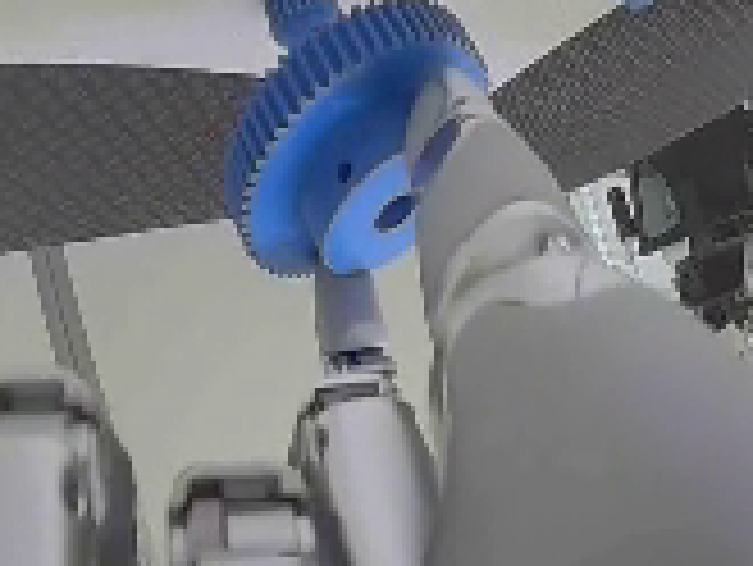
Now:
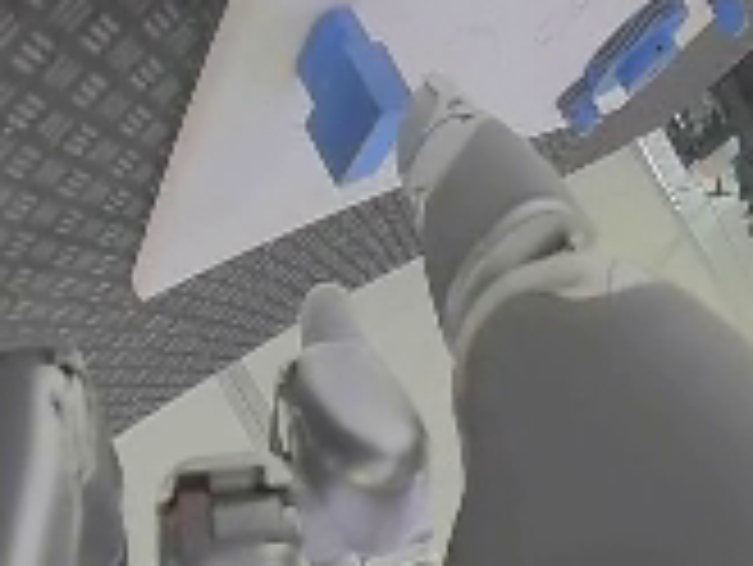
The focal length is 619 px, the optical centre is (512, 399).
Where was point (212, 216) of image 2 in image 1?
out of view
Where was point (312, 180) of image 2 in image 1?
out of view
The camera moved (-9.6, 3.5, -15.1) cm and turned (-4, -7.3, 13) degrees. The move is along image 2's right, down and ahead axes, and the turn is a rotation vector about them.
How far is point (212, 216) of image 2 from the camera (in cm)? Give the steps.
In image 1: out of view, so can't triangulate
Estimated depth ≈ 16.6 cm
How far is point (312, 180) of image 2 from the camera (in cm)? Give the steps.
In image 1: out of view, so can't triangulate
Estimated depth ≈ 19.8 cm
